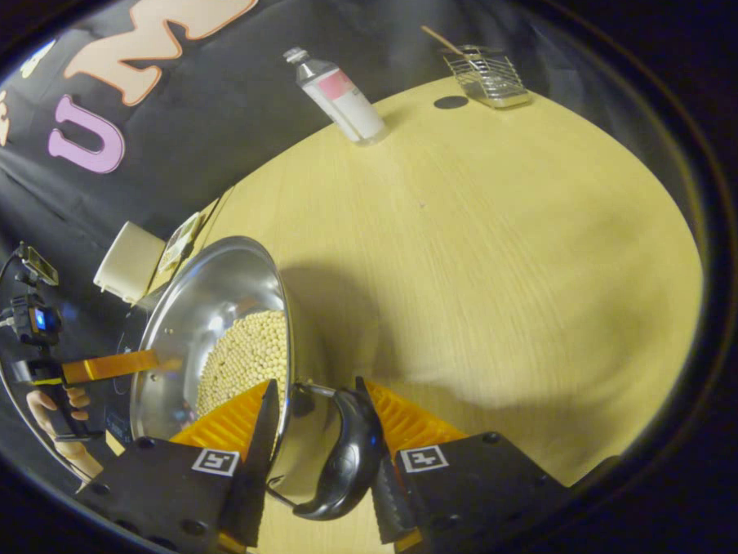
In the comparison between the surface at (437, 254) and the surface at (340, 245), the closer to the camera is the surface at (437, 254).
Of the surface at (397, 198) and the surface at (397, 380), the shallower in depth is the surface at (397, 380).
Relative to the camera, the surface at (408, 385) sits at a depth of 6.4 in.
